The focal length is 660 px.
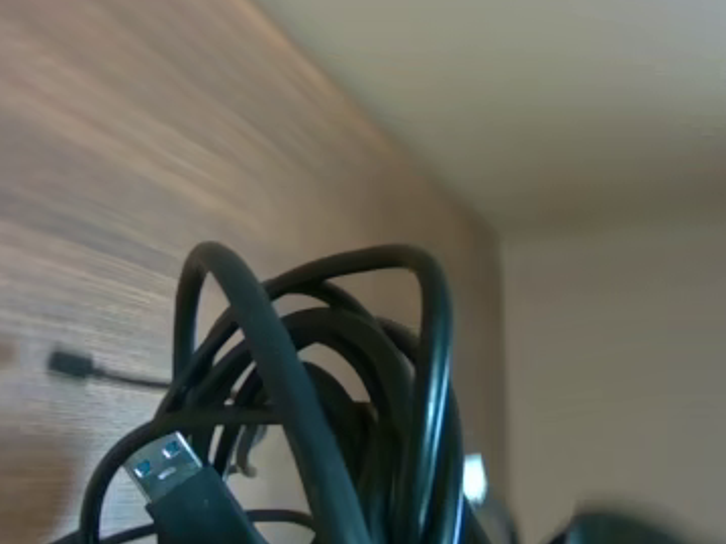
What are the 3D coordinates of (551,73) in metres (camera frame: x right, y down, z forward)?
(0.174, -0.182, 0.594)

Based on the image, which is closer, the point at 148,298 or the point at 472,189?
the point at 148,298

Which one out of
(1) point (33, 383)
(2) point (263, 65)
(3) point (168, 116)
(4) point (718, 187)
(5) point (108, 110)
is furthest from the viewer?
(4) point (718, 187)

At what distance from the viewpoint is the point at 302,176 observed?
21.18 inches

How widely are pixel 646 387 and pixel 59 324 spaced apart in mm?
796

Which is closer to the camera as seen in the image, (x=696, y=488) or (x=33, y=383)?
(x=33, y=383)

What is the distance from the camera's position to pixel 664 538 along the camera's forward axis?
0.865ft

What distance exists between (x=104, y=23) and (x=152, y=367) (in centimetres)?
19.2

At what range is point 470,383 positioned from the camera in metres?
0.83

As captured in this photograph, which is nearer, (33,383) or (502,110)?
(33,383)

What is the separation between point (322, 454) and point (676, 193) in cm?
87.4

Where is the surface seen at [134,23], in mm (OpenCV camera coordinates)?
(-132, -145, 393)

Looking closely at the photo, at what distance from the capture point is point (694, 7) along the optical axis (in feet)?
1.65

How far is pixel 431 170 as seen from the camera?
2.568 ft

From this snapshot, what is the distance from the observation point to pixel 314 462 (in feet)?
0.23

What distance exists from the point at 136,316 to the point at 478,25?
1.165 ft

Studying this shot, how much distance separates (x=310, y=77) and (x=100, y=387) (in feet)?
1.08

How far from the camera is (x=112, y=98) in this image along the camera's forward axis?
373mm

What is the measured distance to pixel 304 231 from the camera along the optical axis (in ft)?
1.74

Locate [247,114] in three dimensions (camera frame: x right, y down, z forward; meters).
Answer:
(-0.082, -0.113, 0.481)

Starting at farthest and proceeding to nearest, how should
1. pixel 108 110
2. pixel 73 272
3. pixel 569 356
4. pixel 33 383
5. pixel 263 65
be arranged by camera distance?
pixel 569 356 → pixel 263 65 → pixel 108 110 → pixel 73 272 → pixel 33 383

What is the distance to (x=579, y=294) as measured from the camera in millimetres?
964

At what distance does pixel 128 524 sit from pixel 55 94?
0.732ft
